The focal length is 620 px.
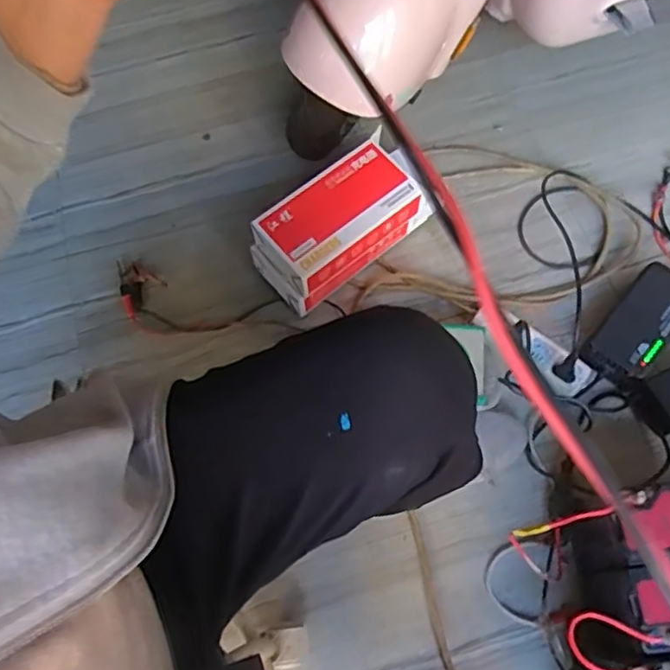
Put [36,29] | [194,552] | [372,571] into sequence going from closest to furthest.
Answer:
[36,29]
[194,552]
[372,571]

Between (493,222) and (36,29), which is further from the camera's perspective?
(493,222)

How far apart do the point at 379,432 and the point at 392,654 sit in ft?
1.58

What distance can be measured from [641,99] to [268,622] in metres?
0.99

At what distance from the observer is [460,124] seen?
101.9 centimetres

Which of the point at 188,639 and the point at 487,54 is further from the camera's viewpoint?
the point at 487,54

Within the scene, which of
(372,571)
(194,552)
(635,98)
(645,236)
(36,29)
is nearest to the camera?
(36,29)

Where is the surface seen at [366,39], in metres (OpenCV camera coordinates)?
(0.038, -0.351, 0.728)

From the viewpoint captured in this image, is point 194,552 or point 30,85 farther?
point 194,552

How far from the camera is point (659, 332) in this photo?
81.1 cm

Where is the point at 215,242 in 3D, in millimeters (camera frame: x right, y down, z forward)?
(-180, -140, 930)

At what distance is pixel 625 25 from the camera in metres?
0.83

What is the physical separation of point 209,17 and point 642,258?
83.0 cm

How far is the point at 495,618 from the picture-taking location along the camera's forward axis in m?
0.75

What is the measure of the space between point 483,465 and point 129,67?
0.89 meters

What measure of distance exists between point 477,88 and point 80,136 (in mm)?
672

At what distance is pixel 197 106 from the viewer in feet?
3.39

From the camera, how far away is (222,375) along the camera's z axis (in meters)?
0.44

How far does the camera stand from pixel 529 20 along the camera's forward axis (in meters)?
0.85

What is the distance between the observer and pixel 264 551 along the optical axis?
1.320 feet

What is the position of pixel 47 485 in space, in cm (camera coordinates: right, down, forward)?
(-11.8, 6.2, 25.4)

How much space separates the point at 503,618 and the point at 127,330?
63.6cm

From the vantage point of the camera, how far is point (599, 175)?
974 millimetres
